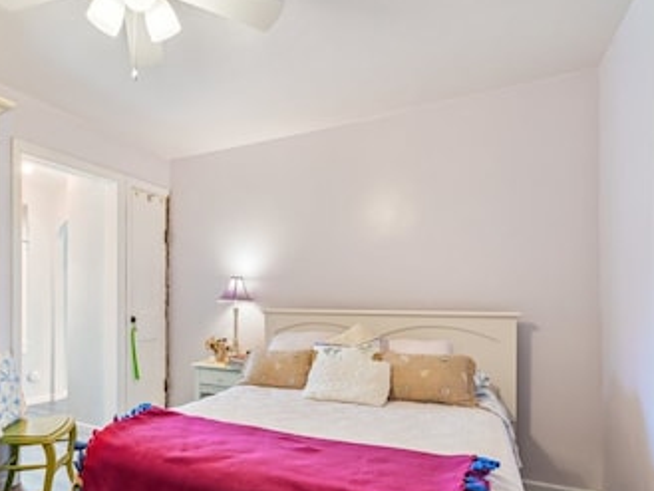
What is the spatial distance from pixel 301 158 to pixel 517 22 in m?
1.68

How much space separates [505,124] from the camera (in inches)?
134

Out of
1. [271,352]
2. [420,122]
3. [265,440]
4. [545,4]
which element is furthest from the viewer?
[420,122]

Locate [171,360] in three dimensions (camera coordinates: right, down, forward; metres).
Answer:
(-1.47, 1.09, 4.01)

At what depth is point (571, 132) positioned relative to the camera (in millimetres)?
3282

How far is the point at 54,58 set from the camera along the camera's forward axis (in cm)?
235

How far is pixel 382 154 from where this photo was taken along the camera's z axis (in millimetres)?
3643

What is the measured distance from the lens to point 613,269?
2.83 metres

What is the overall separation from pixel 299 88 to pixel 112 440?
235 cm

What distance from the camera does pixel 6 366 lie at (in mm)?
2275

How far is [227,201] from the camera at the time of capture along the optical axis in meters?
4.04

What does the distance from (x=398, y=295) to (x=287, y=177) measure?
1293 millimetres

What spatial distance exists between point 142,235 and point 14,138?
54.1 inches

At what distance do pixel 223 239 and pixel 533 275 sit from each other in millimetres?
2295

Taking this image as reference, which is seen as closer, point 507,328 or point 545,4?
point 545,4

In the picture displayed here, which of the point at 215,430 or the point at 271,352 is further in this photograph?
the point at 271,352

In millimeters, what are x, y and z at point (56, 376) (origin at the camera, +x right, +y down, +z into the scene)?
(-3194, 1542, 4708)

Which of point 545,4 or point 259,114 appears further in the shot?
point 259,114

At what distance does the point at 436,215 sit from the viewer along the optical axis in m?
3.48

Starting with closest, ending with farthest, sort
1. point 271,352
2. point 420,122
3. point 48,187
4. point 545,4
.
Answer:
point 545,4
point 271,352
point 420,122
point 48,187

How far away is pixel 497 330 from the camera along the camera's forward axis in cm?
317

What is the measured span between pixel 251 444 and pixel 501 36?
235 cm

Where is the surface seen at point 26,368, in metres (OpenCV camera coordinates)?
(-3.46, 1.41, 4.52)
